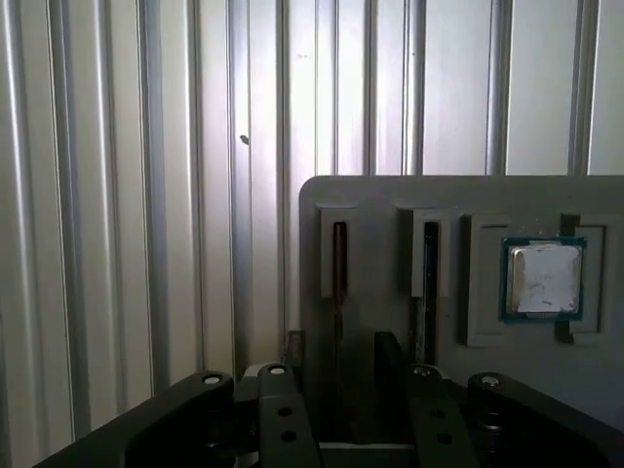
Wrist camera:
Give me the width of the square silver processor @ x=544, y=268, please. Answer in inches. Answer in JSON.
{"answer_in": 1.3}

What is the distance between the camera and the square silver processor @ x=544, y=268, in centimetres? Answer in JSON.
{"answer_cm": 16.4}

